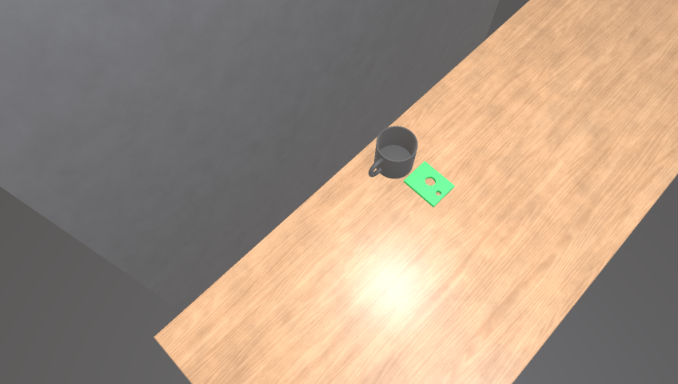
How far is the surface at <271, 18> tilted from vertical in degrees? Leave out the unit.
0

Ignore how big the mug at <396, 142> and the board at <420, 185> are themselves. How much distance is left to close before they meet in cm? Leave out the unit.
0.6

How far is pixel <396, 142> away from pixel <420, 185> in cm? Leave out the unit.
11.6

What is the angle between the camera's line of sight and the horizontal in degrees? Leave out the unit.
65

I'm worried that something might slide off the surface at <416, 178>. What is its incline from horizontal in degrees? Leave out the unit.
0

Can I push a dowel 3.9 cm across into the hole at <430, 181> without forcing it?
No

